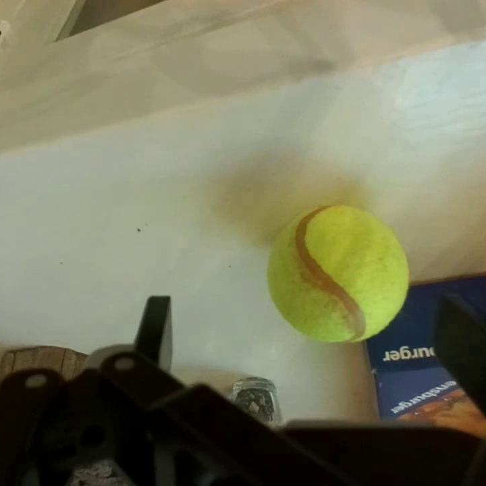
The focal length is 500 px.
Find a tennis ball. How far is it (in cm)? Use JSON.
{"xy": [338, 274], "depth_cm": 19.9}
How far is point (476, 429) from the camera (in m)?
0.292
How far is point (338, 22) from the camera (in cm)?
19.6
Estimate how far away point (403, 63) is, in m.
0.179
